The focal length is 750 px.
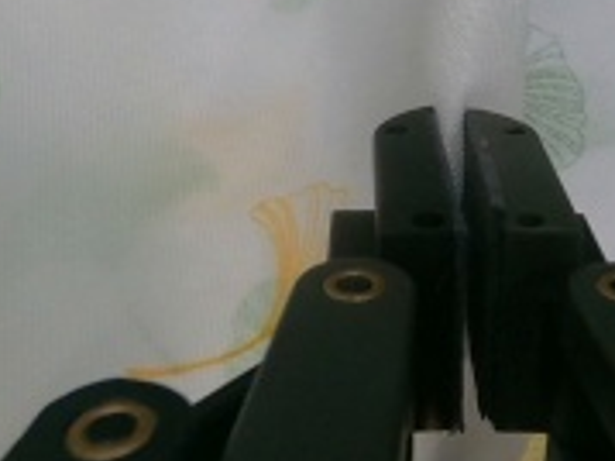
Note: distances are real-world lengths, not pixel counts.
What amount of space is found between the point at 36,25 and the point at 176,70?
4.3cm

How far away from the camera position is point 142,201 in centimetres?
18.4

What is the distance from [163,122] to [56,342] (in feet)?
0.201

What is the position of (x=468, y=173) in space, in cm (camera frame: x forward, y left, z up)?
(10.6, -2.4, 0.8)

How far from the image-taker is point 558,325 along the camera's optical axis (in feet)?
0.265

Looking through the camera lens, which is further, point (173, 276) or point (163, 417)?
point (173, 276)

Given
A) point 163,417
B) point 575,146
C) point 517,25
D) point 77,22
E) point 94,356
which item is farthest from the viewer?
point 77,22

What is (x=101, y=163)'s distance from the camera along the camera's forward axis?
19.0 cm

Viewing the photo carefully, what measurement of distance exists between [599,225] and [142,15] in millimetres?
138

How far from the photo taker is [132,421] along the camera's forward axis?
6.7cm

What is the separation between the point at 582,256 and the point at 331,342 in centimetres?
3.2

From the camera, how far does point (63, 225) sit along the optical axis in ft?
0.594

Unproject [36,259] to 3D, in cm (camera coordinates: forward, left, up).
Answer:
(17.7, 6.0, -0.6)

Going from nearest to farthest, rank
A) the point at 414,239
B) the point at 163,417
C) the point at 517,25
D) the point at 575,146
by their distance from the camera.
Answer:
the point at 163,417 → the point at 414,239 → the point at 517,25 → the point at 575,146

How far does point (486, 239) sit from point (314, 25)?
0.138 metres

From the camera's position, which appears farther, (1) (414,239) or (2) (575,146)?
(2) (575,146)

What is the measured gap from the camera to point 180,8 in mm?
216

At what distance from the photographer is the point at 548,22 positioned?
207 millimetres

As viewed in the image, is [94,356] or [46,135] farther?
[46,135]

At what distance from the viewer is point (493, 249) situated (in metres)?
0.085

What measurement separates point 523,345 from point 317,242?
0.309ft

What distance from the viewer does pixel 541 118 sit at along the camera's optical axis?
19.0 centimetres

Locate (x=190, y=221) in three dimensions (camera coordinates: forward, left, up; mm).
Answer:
(180, 27, 2)
